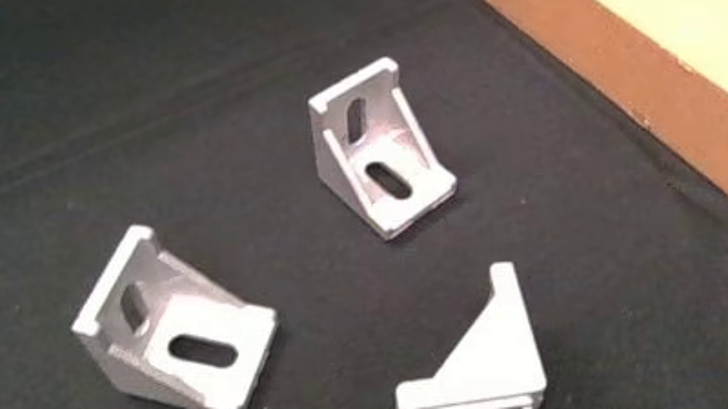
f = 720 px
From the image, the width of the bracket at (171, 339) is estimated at 3.9 cm.
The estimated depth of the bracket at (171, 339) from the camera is 22.1 cm.
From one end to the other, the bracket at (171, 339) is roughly 5.5 cm.
